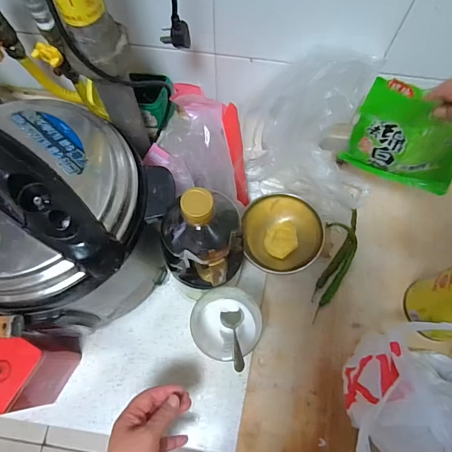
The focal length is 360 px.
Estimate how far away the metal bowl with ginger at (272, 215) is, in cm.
59.7
